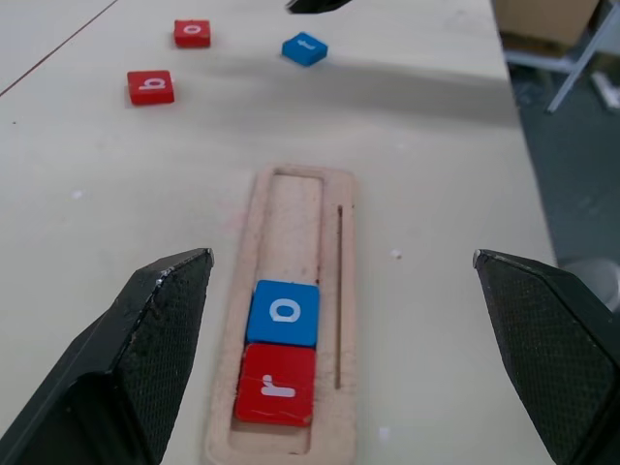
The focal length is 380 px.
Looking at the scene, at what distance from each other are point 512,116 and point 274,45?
21.2cm

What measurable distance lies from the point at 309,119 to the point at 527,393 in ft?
0.755

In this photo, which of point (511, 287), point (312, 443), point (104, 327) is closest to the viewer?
point (104, 327)

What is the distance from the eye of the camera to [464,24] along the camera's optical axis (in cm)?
40.3

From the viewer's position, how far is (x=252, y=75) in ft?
0.997

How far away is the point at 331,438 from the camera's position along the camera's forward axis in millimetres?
150

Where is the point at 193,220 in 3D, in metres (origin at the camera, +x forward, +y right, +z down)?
(0.208, -0.063, -0.007)

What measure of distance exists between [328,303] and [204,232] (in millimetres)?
76

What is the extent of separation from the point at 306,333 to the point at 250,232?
2.51 inches

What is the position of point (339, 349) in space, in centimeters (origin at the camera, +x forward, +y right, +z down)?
(17.3, 1.3, 5.2)

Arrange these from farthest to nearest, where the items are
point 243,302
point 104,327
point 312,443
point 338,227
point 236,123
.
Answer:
point 236,123 → point 338,227 → point 243,302 → point 312,443 → point 104,327

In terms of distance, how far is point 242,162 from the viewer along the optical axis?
0.788 feet

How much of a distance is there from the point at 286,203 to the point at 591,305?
16.8 cm

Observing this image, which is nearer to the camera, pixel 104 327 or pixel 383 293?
pixel 104 327

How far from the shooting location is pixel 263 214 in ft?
0.696

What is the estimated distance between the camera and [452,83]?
1.070 ft

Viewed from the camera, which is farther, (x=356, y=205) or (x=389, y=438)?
(x=356, y=205)

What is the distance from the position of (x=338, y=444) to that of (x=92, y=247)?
14.9 centimetres

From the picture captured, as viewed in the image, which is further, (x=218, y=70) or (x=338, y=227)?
(x=218, y=70)

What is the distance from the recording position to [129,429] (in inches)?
2.41

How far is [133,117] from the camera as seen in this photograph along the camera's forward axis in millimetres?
258

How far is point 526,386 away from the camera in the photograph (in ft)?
0.256

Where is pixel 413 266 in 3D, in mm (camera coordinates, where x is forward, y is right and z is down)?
(207, 56, 18)
